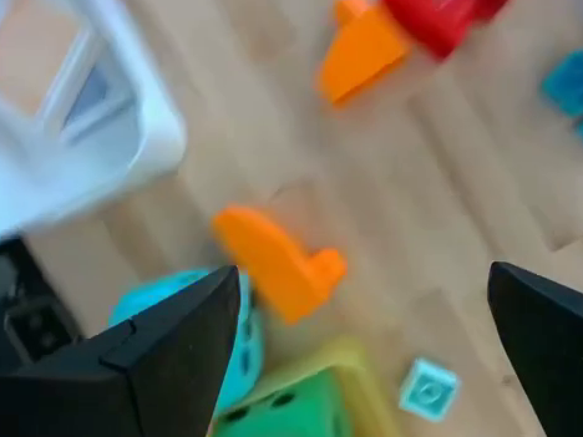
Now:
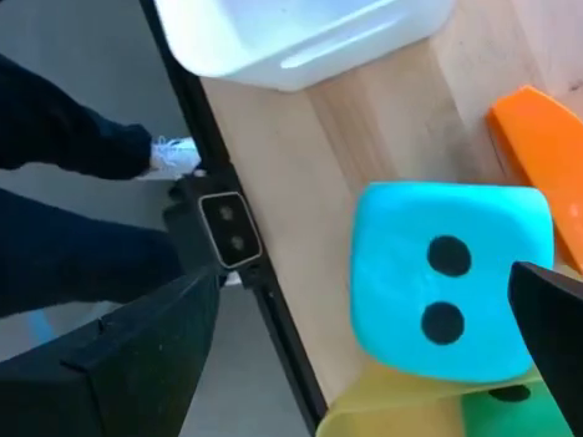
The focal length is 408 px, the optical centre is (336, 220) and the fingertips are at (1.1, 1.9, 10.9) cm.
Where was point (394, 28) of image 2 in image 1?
[140, 176]
